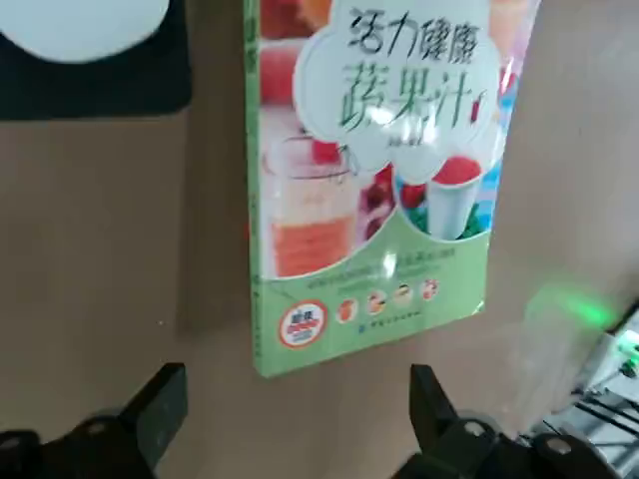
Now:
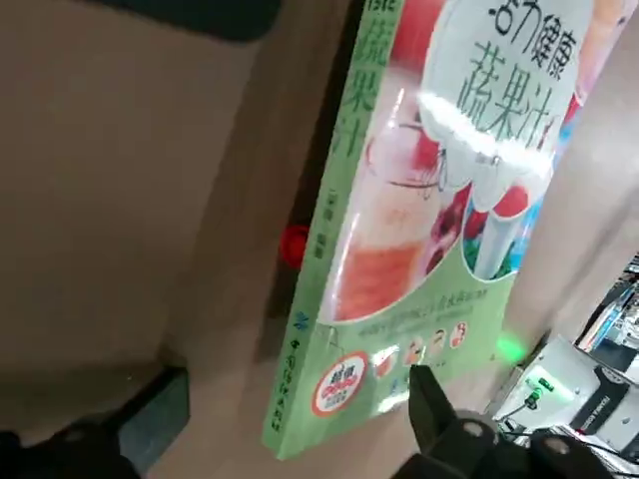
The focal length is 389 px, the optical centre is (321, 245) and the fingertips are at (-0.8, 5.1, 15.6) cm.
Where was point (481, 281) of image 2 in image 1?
[443, 242]
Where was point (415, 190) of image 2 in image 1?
[325, 179]
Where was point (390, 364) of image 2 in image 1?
[352, 312]
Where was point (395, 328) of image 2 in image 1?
[347, 283]
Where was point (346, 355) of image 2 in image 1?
[300, 302]
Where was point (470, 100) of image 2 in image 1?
[358, 105]
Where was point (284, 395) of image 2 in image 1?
[258, 332]
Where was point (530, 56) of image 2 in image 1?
[420, 56]
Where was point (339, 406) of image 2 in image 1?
[309, 341]
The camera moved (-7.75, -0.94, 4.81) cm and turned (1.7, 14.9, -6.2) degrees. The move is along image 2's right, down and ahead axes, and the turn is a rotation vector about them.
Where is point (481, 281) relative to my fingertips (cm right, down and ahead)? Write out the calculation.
Same point in image 1: (443, 242)
Lens distortion: small
Without the rotation = (443, 242) rotated by (-1.7, -14.9, 6.2) degrees = (337, 261)
Parallax in x = 337 − 481 = -144 px
Pixels from centre = 337 − 321 = 16 px
Depth = (focal length × move right − pixels from centre × move ahead) ÷ parallax = (389 × (-7.75) − 16 × 4.81) ÷ (-144) = (-3014.75 − 76.96) ÷ (-144) = -3091.71 ÷ (-144) = 21.5 cm
Right of the camera = (x − centre x) × depth ÷ focal length = (481 − 321) × 21.5 ÷ 389 = 8.8 cm
Down from the camera = (y − centre y) × depth ÷ focal length = (281 − 245) × 21.5 ÷ 389 = 2.0 cm
From the fingertips = (right, down, depth) − fingertips = (8.8, 2.0, 21.5) − (-0.8, 5.1, 15.6) = (9.6, -3.1, 5.9) cm
Between the fingers? no
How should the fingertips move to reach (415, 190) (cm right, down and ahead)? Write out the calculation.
Same point in image 1: (325, 179)
Lens distortion: small
Without the rotation = (325, 179) rotated by (-1.7, -14.9, 6.2) degrees = (229, 184)
Parallax in x = 229 − 415 = -186 px
Pixels from centre = 229 − 321 = -92 px
Depth = (focal length × move right − pixels from centre × move ahead) ÷ parallax = (389 × (-7.75) − (-92) × 4.81) ÷ (-186) = (-3014.75 − (-442.52)) ÷ (-186) = -2572.23 ÷ (-186) = 13.8 cm
Right of the camera = (x − centre x) × depth ÷ focal length = (415 − 321) × 13.8 ÷ 389 = 3.3 cm
Down from the camera = (y − centre y) × depth ÷ focal length = (190 − 245) × 13.8 ÷ 389 = -2.0 cm
From the fingertips = (right, down, depth) − fingertips = (3.3, -2.0, 13.8) − (-0.8, 5.1, 15.6) = (4.1, -7.1, -1.8) cm
Between the fingers? no
